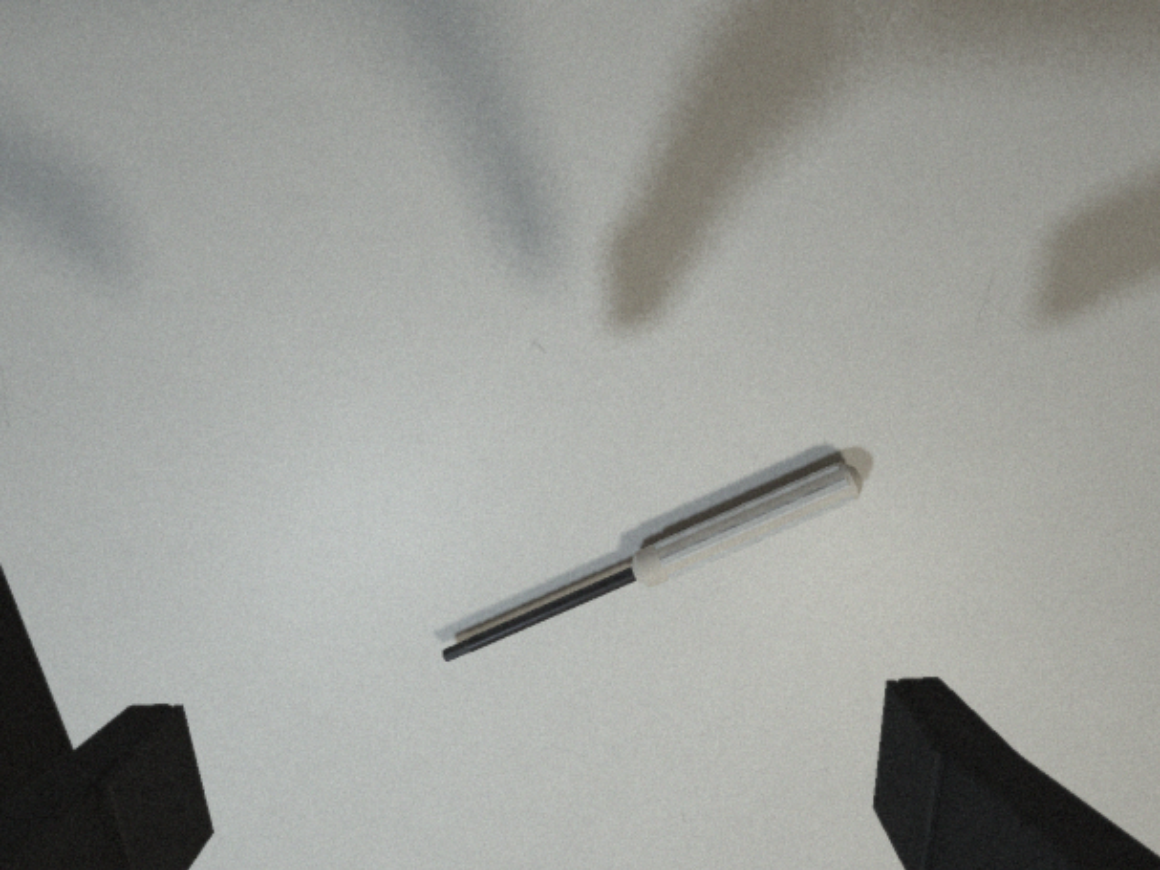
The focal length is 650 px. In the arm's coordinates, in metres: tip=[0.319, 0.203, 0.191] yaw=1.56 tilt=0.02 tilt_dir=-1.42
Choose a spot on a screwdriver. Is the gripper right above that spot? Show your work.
Screwdriver: pixel (698, 545)
Spot straight below the gripper: (580, 482)
Error right in the image ≈ 0.038 m
Error up in the image ≈ -0.018 m
Image right, in the arm's axes = (cos(yaw), sin(yaw)) = (cos(1.56), sin(1.56)) = (0.011, 1.000)
Image up, in the arm's axes = (-sin(yaw), cos(yaw)) = (-1.000, 0.011)
Move = error right × image right + error up × image up = 0.038 × (0.011, 1.000) + (-0.018) × (-1.000, 0.011) = (0.018, 0.038) m
New position = tip + move = (0.319, 0.203) + (0.018, 0.038) = (0.337, 0.241) m
Length of the move = √(0.018² + 0.038²) = 0.042 m
Lined up (within 0.02 m)? 0.042 ≥ 0.02, so no
